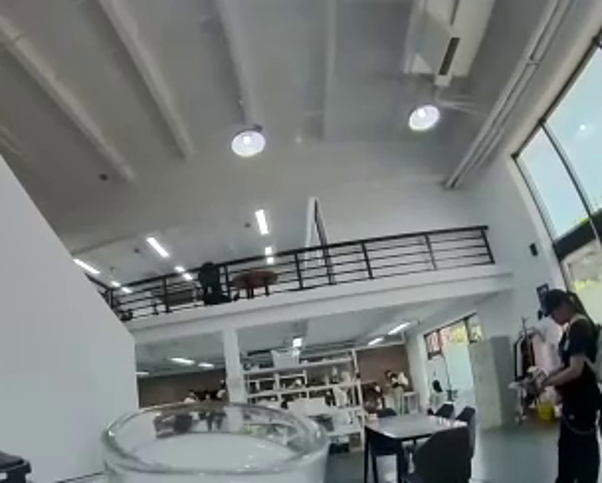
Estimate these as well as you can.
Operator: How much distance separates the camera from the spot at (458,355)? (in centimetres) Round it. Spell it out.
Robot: six hundred twenty-six centimetres
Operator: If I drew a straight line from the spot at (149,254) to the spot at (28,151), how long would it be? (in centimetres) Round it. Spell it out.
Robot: three hundred sixty-four centimetres
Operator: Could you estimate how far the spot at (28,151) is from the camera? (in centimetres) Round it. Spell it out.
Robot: four hundred twenty centimetres
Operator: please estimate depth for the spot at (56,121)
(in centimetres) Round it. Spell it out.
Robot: four hundred six centimetres
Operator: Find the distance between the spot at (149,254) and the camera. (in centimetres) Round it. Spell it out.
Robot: six hundred ninety-one centimetres
